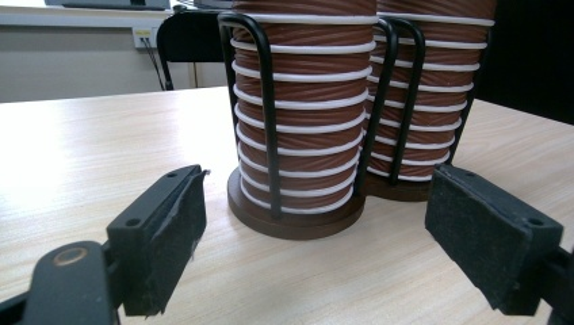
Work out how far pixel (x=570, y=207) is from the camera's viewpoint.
approximately 9 in

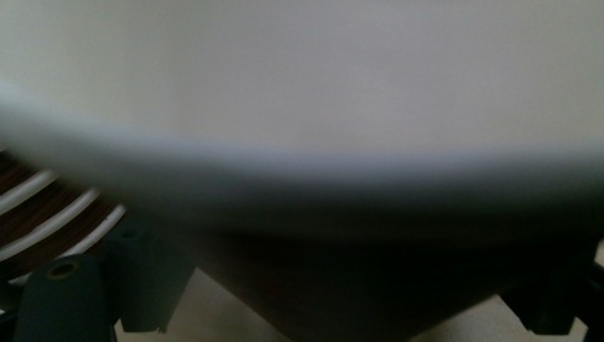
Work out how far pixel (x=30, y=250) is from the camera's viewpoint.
approximately 4 in

